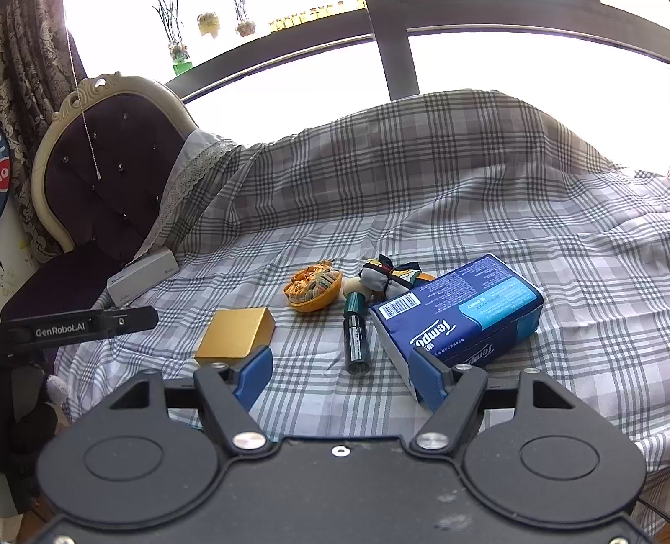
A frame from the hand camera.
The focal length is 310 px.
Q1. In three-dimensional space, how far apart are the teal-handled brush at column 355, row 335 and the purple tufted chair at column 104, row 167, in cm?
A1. 75.6 cm

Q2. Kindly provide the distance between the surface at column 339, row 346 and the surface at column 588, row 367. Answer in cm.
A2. 29.6 cm

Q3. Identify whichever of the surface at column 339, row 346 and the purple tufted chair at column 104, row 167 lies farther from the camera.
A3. The purple tufted chair at column 104, row 167

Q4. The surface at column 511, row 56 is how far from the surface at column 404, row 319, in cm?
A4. 76.5 cm

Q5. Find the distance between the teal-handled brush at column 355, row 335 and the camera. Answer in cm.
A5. 34.9 cm

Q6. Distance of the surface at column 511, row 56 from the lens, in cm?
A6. 57.2 cm

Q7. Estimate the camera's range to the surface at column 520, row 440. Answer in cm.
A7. 5.1 cm

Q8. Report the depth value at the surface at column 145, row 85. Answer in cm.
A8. 57.2 cm

